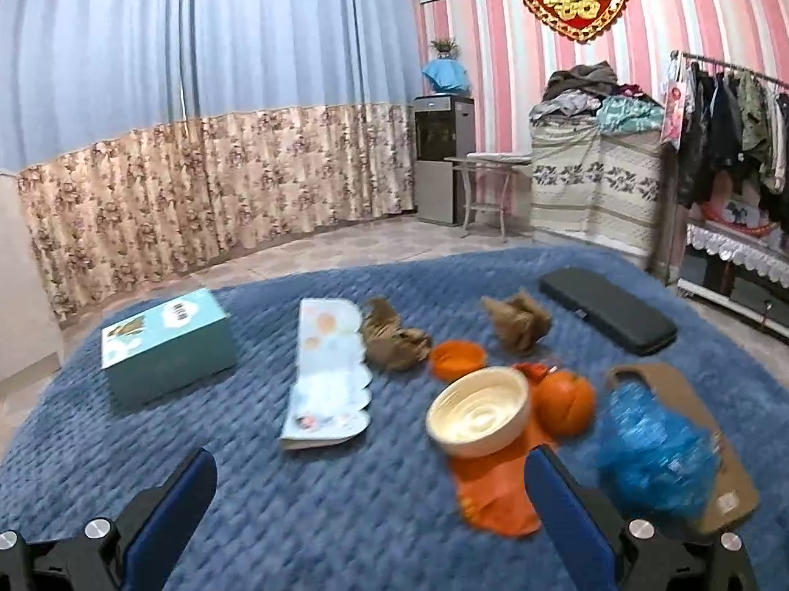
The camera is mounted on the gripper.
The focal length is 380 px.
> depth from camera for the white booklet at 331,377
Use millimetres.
273 millimetres
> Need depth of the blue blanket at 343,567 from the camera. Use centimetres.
14.7 centimetres
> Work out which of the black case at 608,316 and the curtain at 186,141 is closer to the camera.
the black case
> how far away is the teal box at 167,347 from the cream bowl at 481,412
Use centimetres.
22.0 centimetres
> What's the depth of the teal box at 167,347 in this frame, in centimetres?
24.9 centimetres
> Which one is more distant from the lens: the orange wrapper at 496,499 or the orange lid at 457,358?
the orange lid
